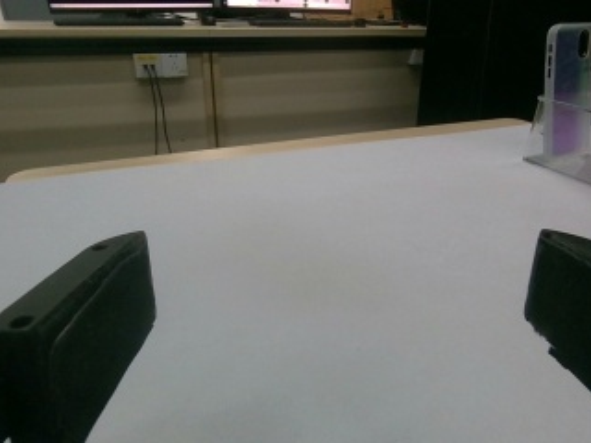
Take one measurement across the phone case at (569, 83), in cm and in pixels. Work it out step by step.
Physical size ≈ 13.9 cm
Endpoints: (564, 151), (574, 24)
Size in pixels = √((574 - 564)² + (151 - 24)²) = 127 px
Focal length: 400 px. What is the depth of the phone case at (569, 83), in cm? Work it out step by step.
Distance from the camera = focal length × physical size / size in pixels = 400 × 13.9 / 127 = 43.8 cm
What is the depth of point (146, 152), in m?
1.449
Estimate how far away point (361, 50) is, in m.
1.656
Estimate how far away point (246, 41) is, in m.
1.431
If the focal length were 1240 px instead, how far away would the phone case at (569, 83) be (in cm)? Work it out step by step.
Distance from the camera = focal length × physical size / size in pixels = 1240 × 13.9 / 127 = 135.7 cm
